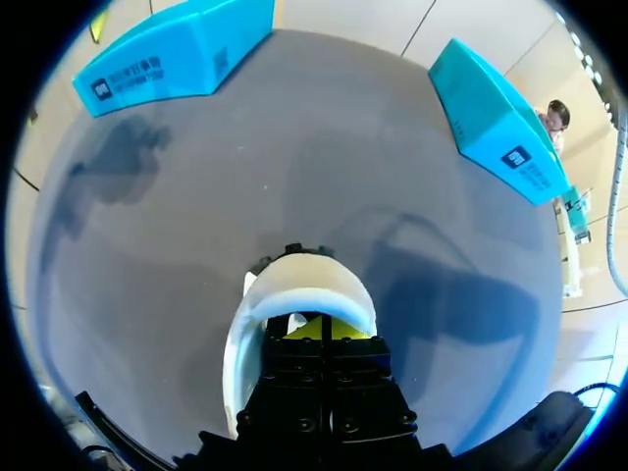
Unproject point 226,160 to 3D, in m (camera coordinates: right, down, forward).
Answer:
(-0.110, -0.088, 0.192)

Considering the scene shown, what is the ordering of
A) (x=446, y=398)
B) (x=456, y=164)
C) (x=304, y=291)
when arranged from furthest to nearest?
(x=456, y=164)
(x=446, y=398)
(x=304, y=291)

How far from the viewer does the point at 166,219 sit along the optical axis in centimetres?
16.4

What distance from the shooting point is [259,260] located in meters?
0.178

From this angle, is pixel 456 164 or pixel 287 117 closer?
pixel 287 117

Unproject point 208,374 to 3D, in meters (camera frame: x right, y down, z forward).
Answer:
(-0.113, 0.126, 0.141)

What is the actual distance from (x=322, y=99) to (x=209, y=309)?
291 millimetres

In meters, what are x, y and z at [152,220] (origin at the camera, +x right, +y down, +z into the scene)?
(-0.186, -0.022, 0.160)

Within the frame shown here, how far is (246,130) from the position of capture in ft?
0.675

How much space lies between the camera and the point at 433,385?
0.184 metres

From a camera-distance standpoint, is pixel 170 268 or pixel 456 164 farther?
pixel 456 164

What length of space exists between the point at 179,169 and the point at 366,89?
0.299 metres

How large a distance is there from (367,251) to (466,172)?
0.787 ft

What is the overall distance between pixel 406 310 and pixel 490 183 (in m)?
0.299

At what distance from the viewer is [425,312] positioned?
202 millimetres

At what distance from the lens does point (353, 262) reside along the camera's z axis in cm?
19.7

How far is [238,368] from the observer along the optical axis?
0.269 feet

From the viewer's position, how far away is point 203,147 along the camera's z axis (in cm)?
18.9

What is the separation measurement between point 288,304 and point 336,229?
0.139 metres

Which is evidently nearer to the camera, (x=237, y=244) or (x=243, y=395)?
(x=243, y=395)

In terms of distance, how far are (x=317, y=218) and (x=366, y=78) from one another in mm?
288

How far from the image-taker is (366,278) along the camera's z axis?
19.6 centimetres

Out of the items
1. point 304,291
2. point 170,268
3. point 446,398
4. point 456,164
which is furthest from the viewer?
point 456,164
